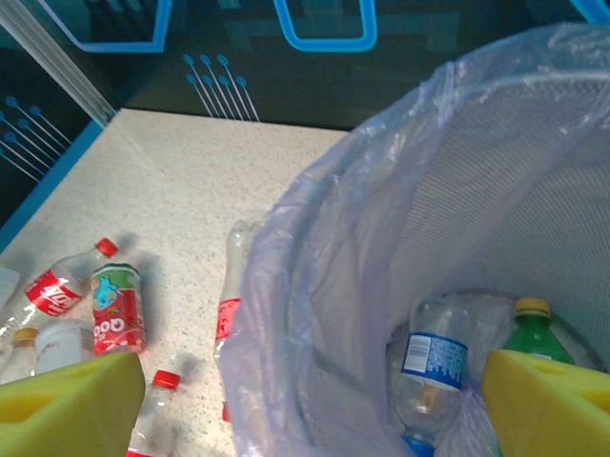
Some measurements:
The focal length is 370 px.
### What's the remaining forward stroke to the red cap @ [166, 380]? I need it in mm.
239 mm

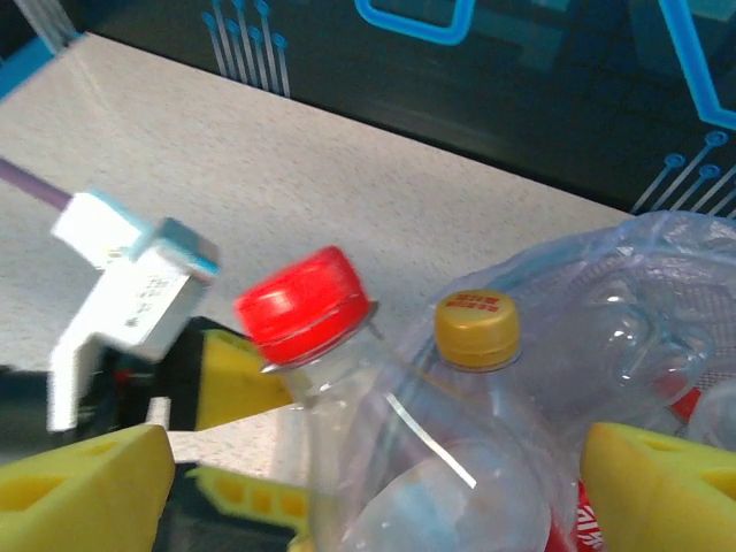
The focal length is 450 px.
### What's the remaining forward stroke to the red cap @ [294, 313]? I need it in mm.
21 mm

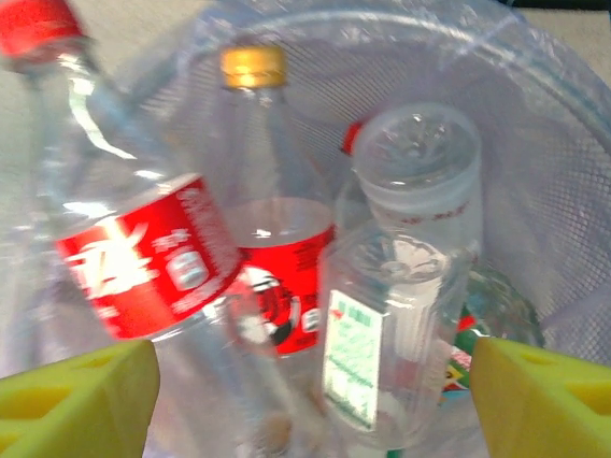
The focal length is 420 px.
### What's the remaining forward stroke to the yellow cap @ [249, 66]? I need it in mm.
136 mm

